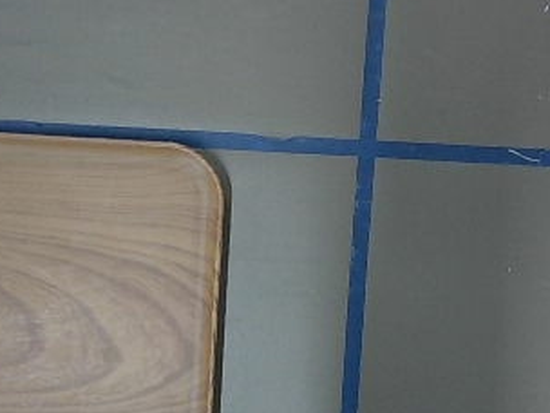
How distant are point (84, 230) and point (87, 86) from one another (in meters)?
0.09

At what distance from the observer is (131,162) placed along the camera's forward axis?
1.616ft

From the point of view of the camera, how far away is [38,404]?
0.50m

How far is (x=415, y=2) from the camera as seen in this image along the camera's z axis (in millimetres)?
485

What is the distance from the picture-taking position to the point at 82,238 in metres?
0.50

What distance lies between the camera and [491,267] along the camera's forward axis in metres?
0.49

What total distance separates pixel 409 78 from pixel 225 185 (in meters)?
0.12

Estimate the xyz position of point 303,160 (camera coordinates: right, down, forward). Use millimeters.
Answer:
(16, -27, 492)

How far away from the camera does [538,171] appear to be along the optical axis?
0.49m

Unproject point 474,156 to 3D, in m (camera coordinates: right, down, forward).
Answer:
(0.116, -0.029, 0.490)

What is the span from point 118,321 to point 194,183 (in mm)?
94

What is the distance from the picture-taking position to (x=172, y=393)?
0.50 m

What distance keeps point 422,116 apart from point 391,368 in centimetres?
15.0

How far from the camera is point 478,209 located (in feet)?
1.61

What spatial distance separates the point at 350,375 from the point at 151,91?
20.5 cm

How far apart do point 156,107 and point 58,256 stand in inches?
4.16

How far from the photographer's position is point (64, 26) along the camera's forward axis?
1.605ft

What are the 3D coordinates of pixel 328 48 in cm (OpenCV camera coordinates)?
(3.1, -9.1, 48.8)
